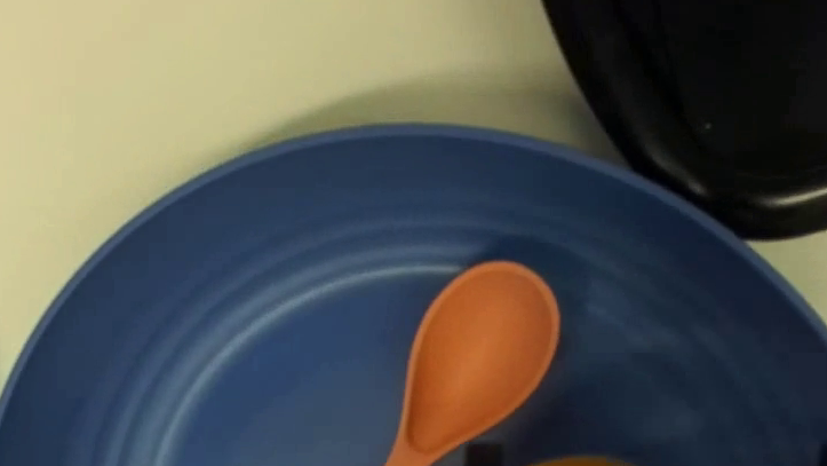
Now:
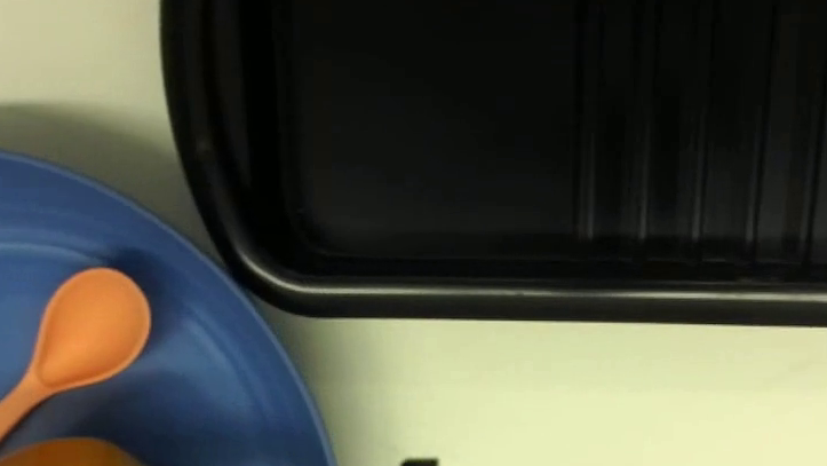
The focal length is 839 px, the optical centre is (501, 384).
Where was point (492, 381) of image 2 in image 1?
out of view
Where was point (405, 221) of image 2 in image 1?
out of view
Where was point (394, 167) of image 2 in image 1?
out of view
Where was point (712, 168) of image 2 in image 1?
out of view
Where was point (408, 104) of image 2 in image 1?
out of view
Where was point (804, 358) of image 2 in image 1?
out of view
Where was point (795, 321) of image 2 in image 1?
out of view
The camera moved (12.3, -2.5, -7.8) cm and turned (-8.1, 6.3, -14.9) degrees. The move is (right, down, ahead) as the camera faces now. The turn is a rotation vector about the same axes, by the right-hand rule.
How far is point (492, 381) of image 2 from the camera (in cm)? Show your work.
Match in image 1: out of view, so can't triangulate
Depth by eye ≈ 31.2 cm
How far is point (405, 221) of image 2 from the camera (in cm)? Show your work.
Match in image 1: out of view, so can't triangulate
Depth by eye ≈ 29.2 cm
